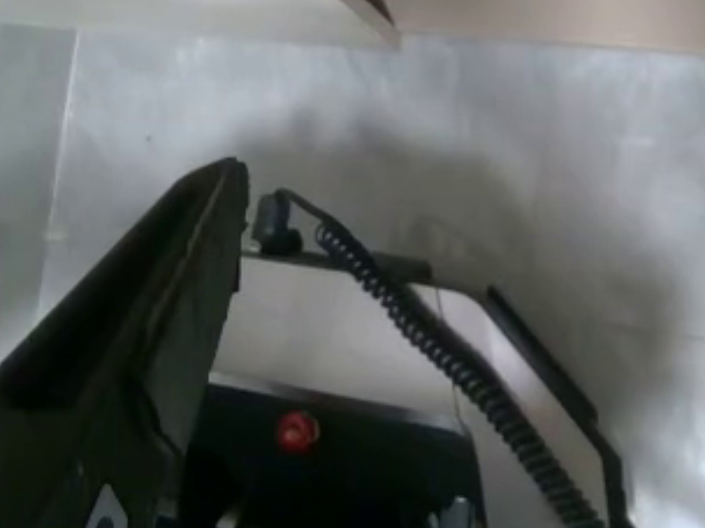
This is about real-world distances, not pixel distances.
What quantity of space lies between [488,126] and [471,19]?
0.16 metres

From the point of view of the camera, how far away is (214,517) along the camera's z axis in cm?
60.2

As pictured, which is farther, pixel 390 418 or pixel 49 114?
pixel 49 114

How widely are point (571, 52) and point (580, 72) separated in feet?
0.08

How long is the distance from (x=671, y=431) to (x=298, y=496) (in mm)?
368

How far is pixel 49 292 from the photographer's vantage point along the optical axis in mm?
947

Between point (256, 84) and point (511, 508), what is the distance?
1.777 feet

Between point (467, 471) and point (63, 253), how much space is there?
597mm

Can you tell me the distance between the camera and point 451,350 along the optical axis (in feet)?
1.69

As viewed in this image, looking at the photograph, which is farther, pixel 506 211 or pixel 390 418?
pixel 506 211

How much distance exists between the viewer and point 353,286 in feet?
1.80

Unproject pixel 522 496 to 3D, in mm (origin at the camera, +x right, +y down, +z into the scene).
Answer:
(115, 155, 505)

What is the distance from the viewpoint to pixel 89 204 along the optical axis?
924mm

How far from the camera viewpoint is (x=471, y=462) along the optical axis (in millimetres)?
522

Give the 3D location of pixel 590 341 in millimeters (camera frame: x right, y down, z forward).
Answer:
(236, 78, 731)

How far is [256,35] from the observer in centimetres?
69.3

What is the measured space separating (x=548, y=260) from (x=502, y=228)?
5.8 cm

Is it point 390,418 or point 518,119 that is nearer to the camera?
point 390,418

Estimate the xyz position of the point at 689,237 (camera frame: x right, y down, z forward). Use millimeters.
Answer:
(326, -24, 691)

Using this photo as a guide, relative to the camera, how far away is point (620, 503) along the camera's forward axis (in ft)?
1.66

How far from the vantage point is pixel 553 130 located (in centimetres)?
73.7
